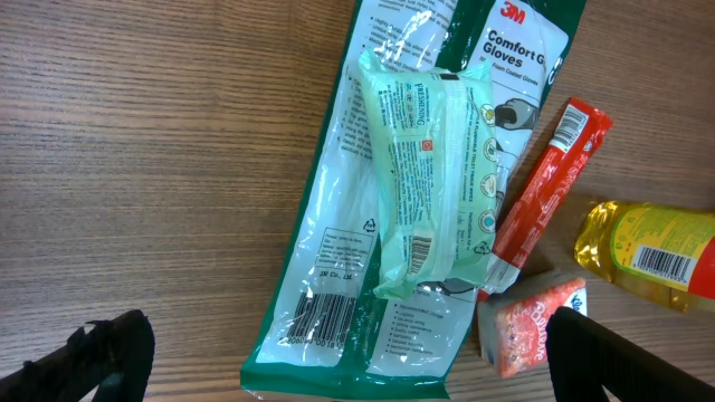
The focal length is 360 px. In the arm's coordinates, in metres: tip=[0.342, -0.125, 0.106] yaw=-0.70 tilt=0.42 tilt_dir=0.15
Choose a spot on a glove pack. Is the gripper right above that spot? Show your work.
Glove pack: at (325, 257)
Going straight down, the gripper lands at: (301, 236)
Offset right in the picture: about 0.012 m
Offset up in the picture: about -0.012 m
Picture right, in the arm's axes = (cos(yaw), sin(yaw)) = (cos(-0.70), sin(-0.70)) = (0.765, -0.644)
Picture up, in the arm's axes = (-sin(yaw), cos(yaw)) = (0.644, 0.765)
Move = offset right * picture right + offset up * picture up = 0.012 * (0.765, -0.644) + (-0.012) * (0.644, 0.765) = (0.001, -0.017) m
Target = tip + move = (0.342, -0.125) + (0.001, -0.017) = (0.343, -0.142) m
Distance to move = sqrt(0.001^2 + (-0.017)^2) = 0.017 m
Lined up (within 0.02 m)? 0.017 < 0.02, so yes
